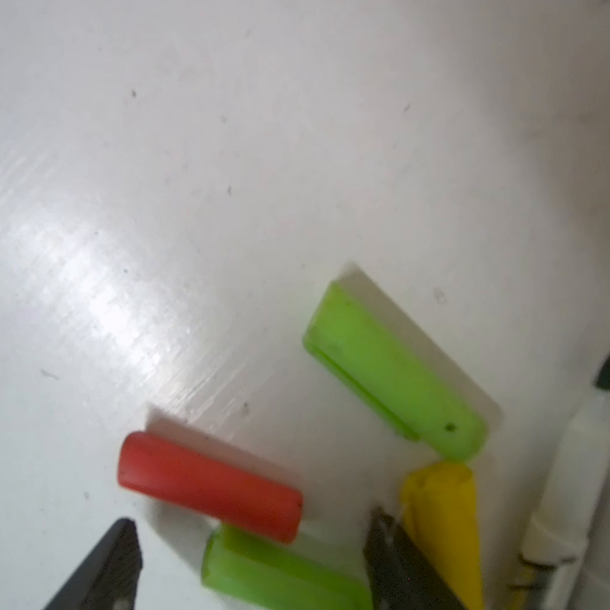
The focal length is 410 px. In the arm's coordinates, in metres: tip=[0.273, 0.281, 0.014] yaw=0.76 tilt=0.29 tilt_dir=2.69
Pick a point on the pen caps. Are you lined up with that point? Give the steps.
Pen caps: at (210, 491)
Where the gripper would land: (248, 541)
Error right in the picture ≈ -0.009 m
Error up in the picture ≈ 0.014 m
Picture right, in the arm's axes = (cos(yaw), sin(yaw)) = (cos(0.76), sin(0.76)) = (0.725, 0.689)
Picture up, in the arm's axes = (-sin(yaw), cos(yaw)) = (-0.689, 0.725)
Move = error right × picture right + error up × picture up = -0.009 × (0.725, 0.689) + 0.014 × (-0.689, 0.725) = (-0.016, 0.004) m
Goal = tip + move = (0.273, 0.281) + (-0.016, 0.004) = (0.257, 0.285) m
Length of the move = √((-0.016)² + 0.004²) = 0.016 m
Lined up (within 0.02 m)? 0.016 < 0.02, so yes
